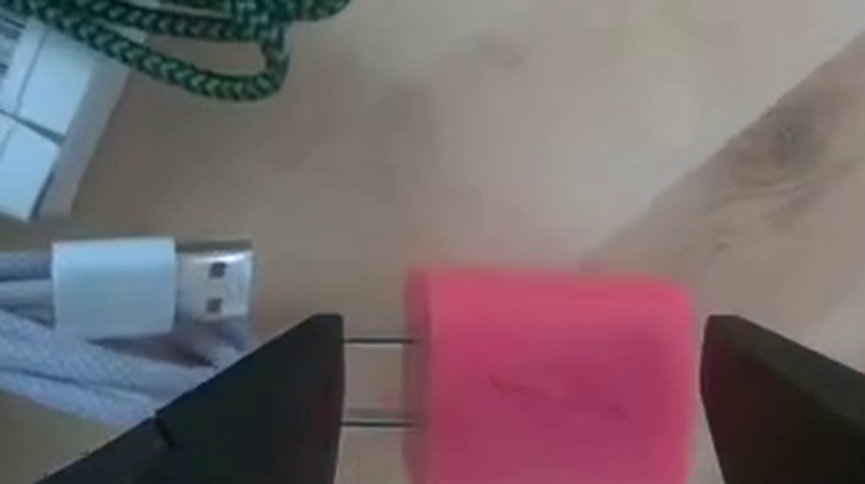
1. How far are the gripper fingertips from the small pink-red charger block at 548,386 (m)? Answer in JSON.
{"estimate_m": 0.010}
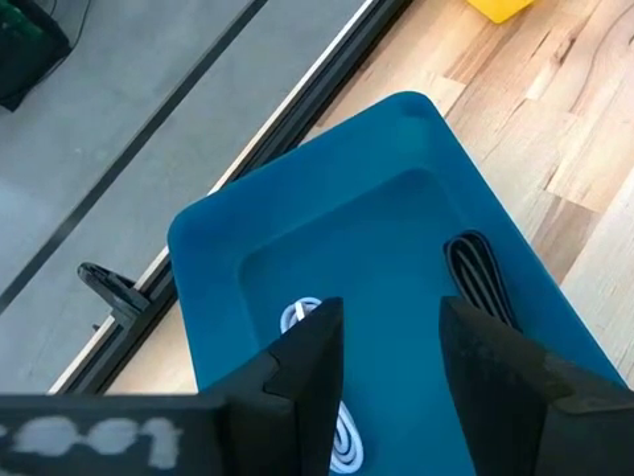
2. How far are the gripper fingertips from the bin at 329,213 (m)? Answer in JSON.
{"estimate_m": 0.217}
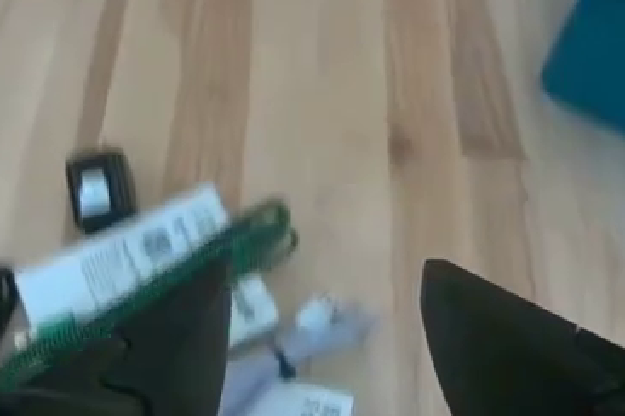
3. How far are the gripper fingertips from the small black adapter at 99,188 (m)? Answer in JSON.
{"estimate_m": 0.208}
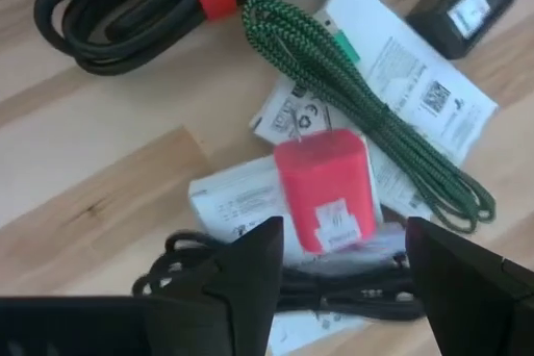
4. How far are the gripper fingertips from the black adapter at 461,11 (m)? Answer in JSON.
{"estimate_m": 0.117}
